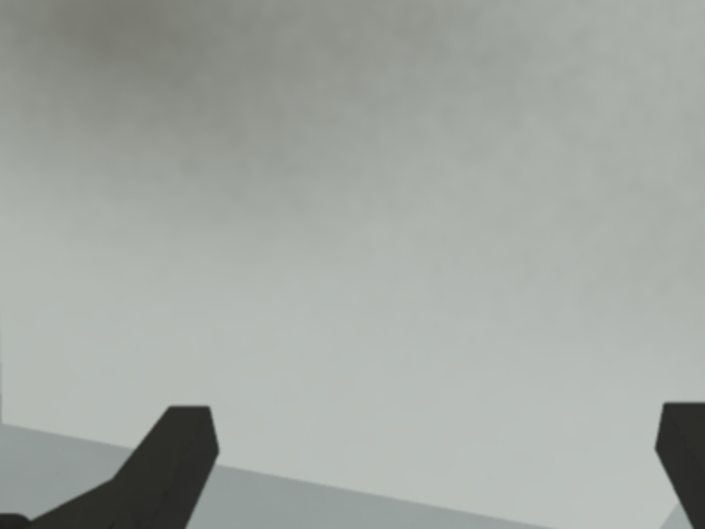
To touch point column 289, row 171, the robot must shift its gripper 4.2 centimeters to the left, 1.9 centimeters up and 8.6 centimeters forward.
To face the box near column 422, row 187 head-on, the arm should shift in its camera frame up.
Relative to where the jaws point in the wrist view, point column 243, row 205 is 0.8 centimeters up.
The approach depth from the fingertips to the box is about 8.8 centimeters.
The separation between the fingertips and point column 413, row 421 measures 11.9 centimeters.
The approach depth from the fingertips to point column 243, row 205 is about 8.6 centimeters.
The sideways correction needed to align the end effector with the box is 0.3 centimeters to the left.
